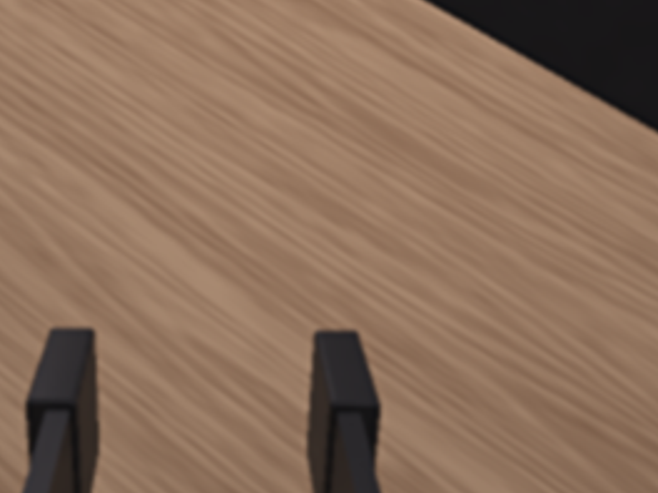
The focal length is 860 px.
Depth to point x=240, y=260, please.

24.6cm

How far does the camera sit from point x=474, y=163?

28.8cm

Need depth of point x=243, y=88 from the camera.

28.2cm

Please report the distance between the lens and point x=390, y=337.

24.5cm

How far does the camera sit from point x=225, y=247?

24.7cm

